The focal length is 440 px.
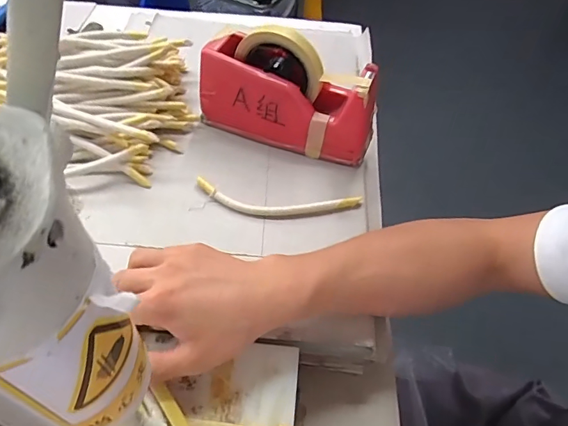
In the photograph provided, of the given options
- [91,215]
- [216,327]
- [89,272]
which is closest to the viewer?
[89,272]

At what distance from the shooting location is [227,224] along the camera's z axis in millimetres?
450

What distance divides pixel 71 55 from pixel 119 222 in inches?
8.44

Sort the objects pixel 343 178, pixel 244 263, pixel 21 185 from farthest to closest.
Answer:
pixel 343 178 → pixel 244 263 → pixel 21 185

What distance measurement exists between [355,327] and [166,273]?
0.169m

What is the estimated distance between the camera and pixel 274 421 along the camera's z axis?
33.7 centimetres

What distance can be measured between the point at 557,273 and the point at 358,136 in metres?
0.230

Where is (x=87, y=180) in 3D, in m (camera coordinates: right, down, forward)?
(-0.212, -0.035, 0.473)

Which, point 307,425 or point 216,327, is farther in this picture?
point 307,425

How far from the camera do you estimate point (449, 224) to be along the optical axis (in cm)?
41.7

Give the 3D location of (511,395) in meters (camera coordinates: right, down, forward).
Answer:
(0.299, 0.240, 0.578)

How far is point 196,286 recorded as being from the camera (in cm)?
32.5

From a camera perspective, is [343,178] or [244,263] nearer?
[244,263]

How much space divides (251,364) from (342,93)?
0.317m

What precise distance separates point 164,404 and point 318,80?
34.2 cm

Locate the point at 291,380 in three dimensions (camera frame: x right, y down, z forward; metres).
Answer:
(0.006, 0.135, 0.356)

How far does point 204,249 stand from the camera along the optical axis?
0.367m

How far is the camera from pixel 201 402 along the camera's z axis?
0.343m

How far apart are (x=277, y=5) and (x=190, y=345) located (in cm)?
137.5

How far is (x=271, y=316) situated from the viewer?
0.334 m

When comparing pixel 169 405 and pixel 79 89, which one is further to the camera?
pixel 79 89

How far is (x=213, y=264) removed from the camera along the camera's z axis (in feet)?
1.135

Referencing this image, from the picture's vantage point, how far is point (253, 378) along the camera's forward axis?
355 mm
